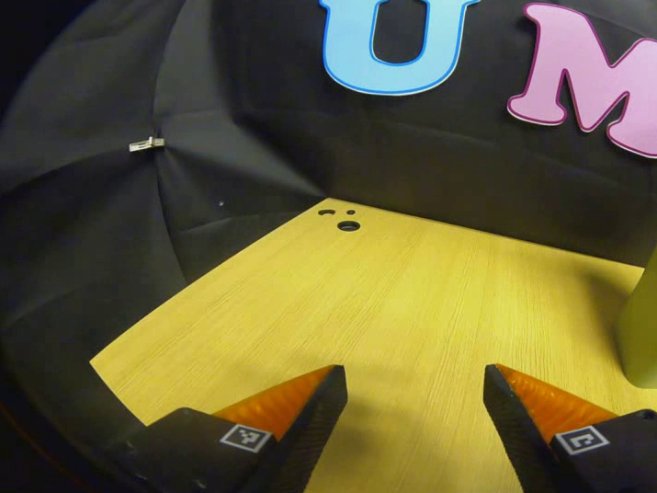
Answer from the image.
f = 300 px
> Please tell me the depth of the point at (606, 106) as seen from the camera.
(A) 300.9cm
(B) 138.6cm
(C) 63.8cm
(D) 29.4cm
D
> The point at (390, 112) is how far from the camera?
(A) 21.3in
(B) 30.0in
A
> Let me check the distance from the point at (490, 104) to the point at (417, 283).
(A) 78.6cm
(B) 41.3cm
B
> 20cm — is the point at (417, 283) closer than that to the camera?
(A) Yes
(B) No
B
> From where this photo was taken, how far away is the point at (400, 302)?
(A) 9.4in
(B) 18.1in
B
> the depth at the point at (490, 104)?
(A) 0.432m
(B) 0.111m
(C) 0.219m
A
